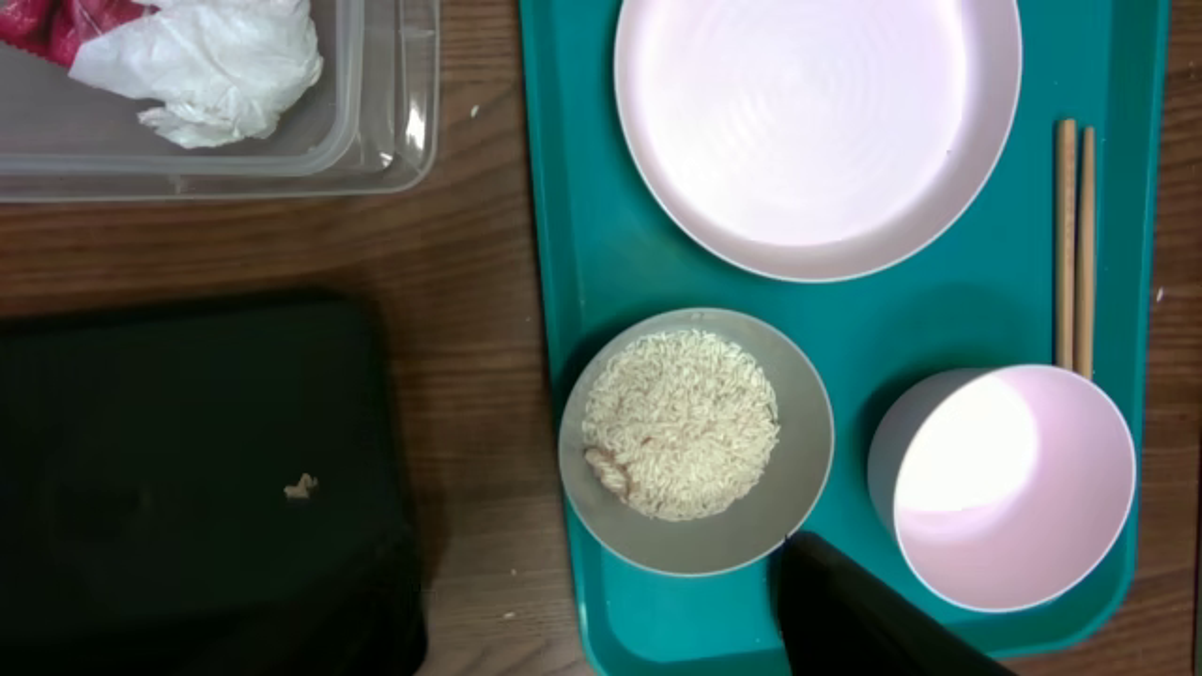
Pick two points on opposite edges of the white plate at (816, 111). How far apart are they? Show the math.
Actual size ≈ 17.6 cm
Edges: (628, 140), (1005, 140)
Apparent size = 1005 - 628 = 377 px
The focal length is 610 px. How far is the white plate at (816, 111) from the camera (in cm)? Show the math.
Depth = focal length · actual size / apparent size = 610 · 17.6 / 377 = 28.5 cm
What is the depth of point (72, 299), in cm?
27.6
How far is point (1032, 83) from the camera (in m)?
0.297
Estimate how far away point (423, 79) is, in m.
0.274
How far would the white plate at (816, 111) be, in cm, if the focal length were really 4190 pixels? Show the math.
Depth = focal length · actual size / apparent size = 4190 · 17.6 / 377 = 195.6 cm
